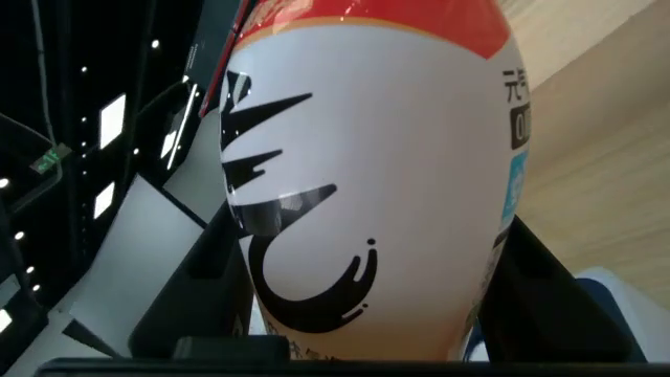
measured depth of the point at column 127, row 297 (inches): 29.4
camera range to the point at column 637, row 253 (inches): 7.1
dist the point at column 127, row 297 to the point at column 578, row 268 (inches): 32.9
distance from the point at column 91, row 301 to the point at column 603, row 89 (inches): 37.9
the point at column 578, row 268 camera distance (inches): 8.1
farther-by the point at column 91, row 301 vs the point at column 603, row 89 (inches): 19.9
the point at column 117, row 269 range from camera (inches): 27.9
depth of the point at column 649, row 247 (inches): 7.0
